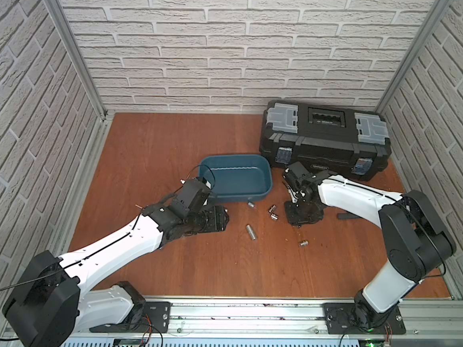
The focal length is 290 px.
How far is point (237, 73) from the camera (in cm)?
112.1
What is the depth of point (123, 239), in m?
0.518
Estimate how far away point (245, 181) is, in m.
1.028
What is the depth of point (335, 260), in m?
0.859
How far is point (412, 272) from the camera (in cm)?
47.6
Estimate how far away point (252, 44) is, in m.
1.019
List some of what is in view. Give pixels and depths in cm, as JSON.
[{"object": "black grey toolbox", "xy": [347, 142], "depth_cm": 91.6}]
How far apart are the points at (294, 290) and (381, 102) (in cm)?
83.0
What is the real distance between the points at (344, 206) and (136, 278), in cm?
60.3
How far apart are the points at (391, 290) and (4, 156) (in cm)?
92.6
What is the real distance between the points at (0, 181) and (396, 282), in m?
0.902
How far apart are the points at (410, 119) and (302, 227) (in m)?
0.576
